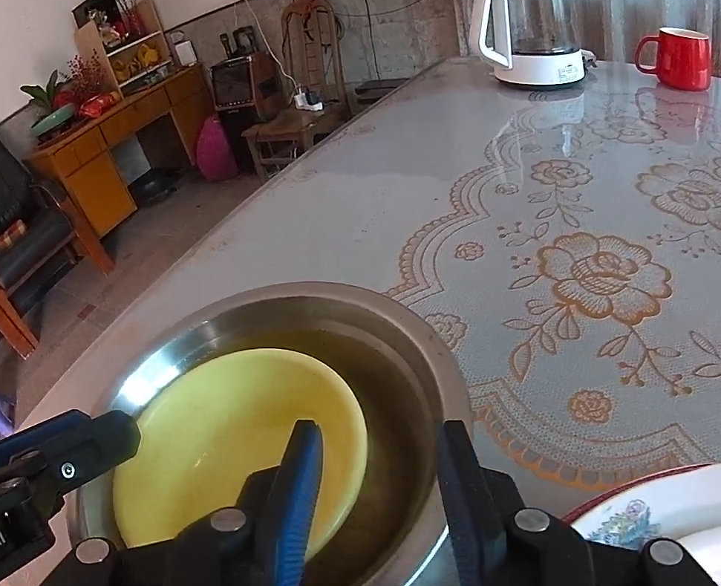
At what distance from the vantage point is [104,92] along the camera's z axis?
2.364 meters

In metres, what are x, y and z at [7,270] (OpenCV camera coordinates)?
(-1.807, -0.135, 1.822)

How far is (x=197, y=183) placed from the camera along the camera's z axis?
2836 millimetres

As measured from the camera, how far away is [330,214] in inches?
15.50

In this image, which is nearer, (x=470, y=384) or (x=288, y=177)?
(x=470, y=384)

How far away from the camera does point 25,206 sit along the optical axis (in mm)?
2048

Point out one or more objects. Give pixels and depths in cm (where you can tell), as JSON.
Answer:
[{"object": "flowered glass table", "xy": [649, 209]}, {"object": "worktop", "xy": [612, 180], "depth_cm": 34.4}]

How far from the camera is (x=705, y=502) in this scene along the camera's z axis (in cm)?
11.1

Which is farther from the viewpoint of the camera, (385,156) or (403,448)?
(385,156)

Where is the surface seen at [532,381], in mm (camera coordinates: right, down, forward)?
(86, 44, 216)

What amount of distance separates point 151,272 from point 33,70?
5.439 feet

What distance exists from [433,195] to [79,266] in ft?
8.968

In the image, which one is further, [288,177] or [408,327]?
[288,177]

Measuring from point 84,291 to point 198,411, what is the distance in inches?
96.19

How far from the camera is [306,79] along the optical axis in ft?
7.283

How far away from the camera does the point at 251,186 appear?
2551 mm

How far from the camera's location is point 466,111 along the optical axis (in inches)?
20.86

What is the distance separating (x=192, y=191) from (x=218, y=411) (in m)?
2.836
